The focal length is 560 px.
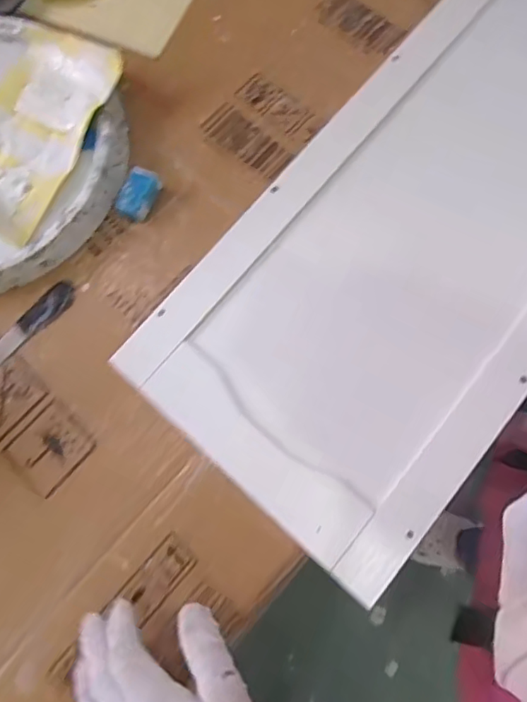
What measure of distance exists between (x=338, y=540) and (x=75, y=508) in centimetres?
22.3

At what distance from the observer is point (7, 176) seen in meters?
0.540

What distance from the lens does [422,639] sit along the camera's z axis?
1171 mm

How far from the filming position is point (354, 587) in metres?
0.467

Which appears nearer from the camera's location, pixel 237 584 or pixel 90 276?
pixel 237 584

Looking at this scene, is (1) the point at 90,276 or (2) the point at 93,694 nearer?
(2) the point at 93,694

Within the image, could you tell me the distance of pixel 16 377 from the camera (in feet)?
1.747

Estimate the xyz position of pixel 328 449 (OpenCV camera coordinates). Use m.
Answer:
(0.057, 0.079, 0.496)

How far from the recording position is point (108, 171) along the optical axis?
52.7cm

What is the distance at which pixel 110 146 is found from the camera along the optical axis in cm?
52.8

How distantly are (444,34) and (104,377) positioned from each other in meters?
0.491

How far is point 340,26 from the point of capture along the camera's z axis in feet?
1.856

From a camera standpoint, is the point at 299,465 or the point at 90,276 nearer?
the point at 299,465

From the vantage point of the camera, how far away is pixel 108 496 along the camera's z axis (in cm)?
51.4

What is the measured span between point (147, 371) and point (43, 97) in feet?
1.019

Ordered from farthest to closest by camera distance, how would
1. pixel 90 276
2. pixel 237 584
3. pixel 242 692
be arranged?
pixel 90 276 → pixel 237 584 → pixel 242 692

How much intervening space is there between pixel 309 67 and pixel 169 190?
20.7cm

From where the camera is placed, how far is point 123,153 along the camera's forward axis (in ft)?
1.813

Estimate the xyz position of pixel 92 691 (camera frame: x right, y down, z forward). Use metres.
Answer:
(-0.114, 0.225, 0.427)

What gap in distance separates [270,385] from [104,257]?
204mm

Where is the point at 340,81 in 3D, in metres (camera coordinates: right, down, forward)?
(0.085, -0.298, 0.572)

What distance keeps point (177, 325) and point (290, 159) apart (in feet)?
0.652

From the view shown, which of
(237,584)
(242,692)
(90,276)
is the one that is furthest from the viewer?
(90,276)
